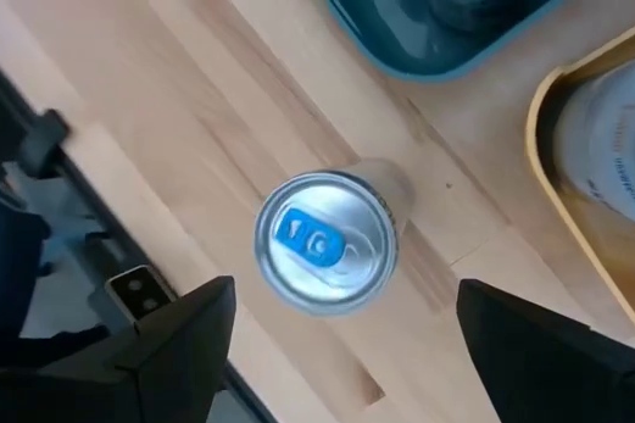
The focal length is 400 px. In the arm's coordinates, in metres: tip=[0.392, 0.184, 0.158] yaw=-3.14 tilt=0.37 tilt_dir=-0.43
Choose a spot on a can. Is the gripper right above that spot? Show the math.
Can: pixel (335, 212)
Spot straight below the gripper: (369, 258)
Gap right in the picture ≈ -0.012 m
Gap up in the picture ≈ 0.016 m
Picture right, in the arm's axes = (cos(yaw), sin(yaw)) = (cos(-3.14), sin(-3.14)) = (-1.000, -0.002)
Picture up, in the arm's axes = (-sin(yaw), cos(yaw)) = (0.002, -1.000)
Move = gap right * picture right + gap up * picture up = -0.012 * (-1.000, -0.002) + 0.016 * (0.002, -1.000) = (0.012, -0.016) m
Goal = tip + move = (0.392, 0.184) + (0.012, -0.016) = (0.404, 0.168) m
Length of the move = sqrt(0.012^2 + (-0.016)^2) = 0.02000 m
Lined up (within 0.02 m)? 0.02000 >= 0.02, so no
